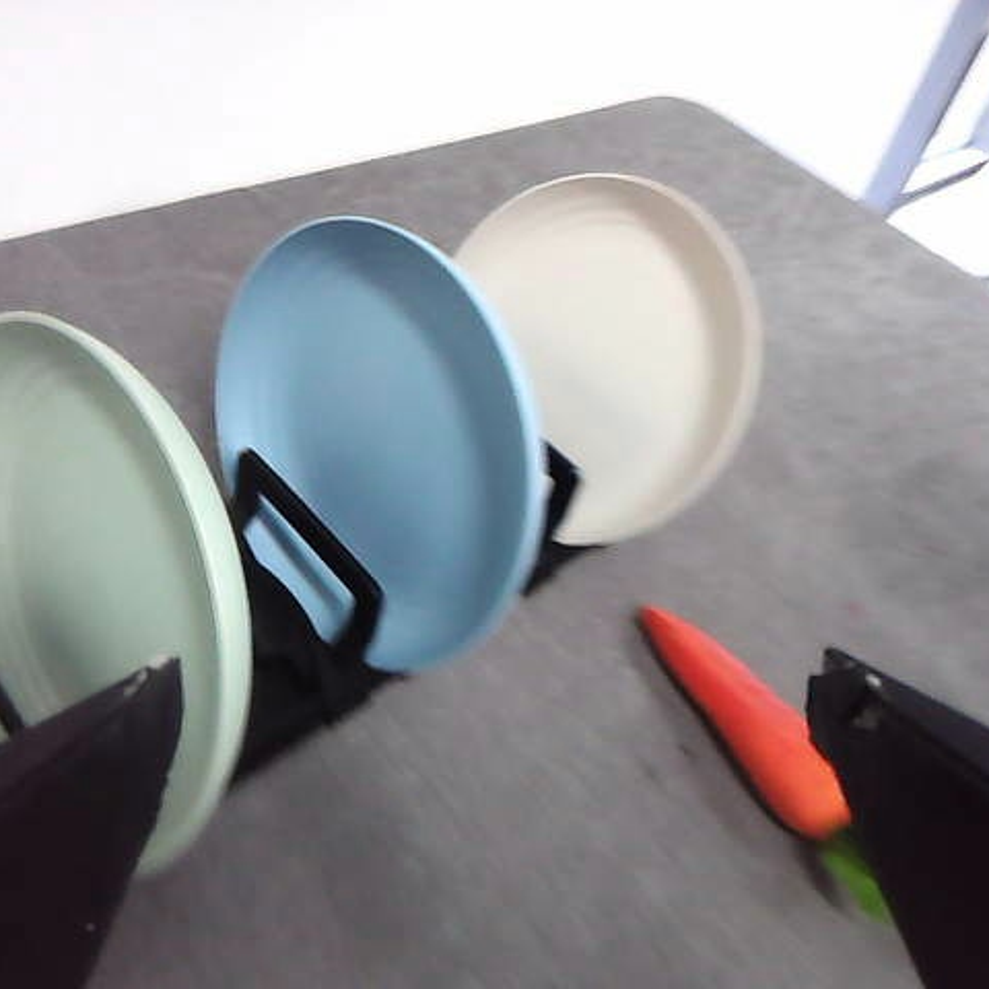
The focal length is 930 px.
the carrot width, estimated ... 0.03 meters.
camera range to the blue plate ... 0.44 meters.
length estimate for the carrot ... 0.13 meters.
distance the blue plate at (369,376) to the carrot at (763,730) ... 0.25 meters.
